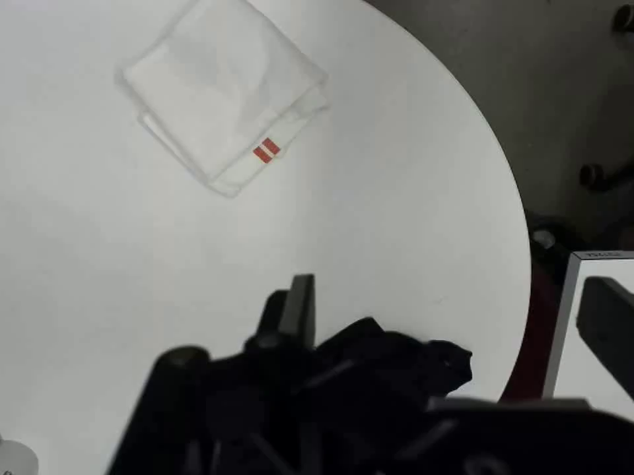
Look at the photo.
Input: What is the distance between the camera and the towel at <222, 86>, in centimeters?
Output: 54.7 centimeters
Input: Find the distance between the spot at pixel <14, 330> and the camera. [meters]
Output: 0.654 meters
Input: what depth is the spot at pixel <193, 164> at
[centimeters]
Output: 57.9 centimeters
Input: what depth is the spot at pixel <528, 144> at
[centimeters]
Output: 137.4 centimeters
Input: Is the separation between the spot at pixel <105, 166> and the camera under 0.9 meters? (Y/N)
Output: Y
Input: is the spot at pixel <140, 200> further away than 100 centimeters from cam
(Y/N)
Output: N
